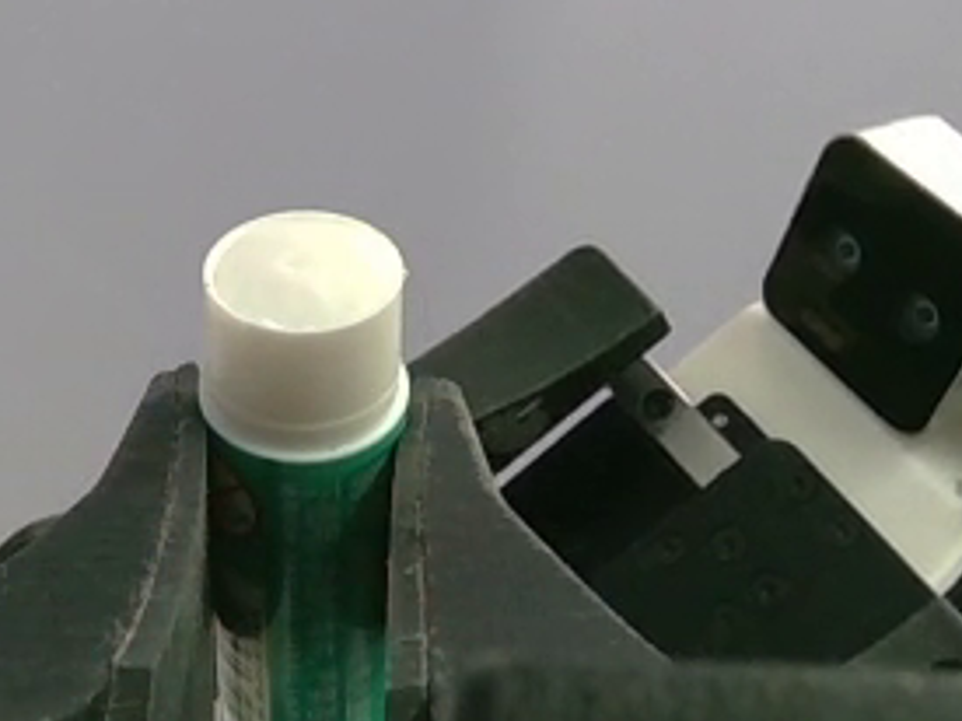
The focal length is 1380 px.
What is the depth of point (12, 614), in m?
0.08
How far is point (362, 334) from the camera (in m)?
0.12
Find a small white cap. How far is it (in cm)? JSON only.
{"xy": [306, 288], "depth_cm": 11.8}
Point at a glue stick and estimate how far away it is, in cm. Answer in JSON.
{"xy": [306, 386], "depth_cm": 11.8}
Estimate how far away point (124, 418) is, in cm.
78.5
